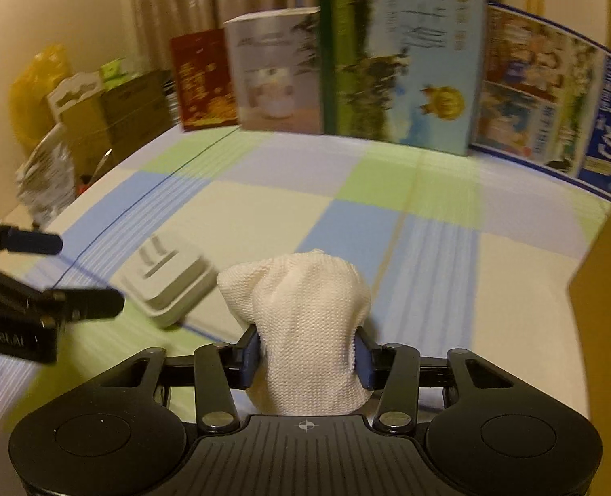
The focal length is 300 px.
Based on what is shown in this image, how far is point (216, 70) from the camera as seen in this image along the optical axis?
0.393 metres

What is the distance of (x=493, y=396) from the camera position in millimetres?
57

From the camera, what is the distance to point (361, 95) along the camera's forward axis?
0.349 metres

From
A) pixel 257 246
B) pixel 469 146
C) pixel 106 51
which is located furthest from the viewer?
pixel 106 51

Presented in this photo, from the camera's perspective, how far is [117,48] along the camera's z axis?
4.070ft

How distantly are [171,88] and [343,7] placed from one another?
3.647 feet

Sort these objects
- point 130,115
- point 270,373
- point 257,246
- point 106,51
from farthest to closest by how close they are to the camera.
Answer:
1. point 106,51
2. point 130,115
3. point 257,246
4. point 270,373

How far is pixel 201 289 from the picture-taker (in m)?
0.210

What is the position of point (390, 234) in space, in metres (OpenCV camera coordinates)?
(0.072, -0.011, 0.249)

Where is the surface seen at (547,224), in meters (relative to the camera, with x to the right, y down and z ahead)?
(0.260, -0.028, 0.250)

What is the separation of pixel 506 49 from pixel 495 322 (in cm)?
33.8

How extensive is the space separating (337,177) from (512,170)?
0.248 meters

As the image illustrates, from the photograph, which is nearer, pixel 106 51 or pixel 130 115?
pixel 130 115

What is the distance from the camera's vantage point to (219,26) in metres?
1.088

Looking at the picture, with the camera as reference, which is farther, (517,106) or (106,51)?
(106,51)

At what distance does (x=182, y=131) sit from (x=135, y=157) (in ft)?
0.312

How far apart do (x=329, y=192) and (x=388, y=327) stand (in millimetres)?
159

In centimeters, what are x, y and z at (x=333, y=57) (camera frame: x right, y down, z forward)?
(3.5, -23.8, 32.5)

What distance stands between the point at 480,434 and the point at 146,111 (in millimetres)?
1287

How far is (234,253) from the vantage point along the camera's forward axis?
24.4cm

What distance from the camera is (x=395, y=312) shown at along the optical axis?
193 mm

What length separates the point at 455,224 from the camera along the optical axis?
255 millimetres
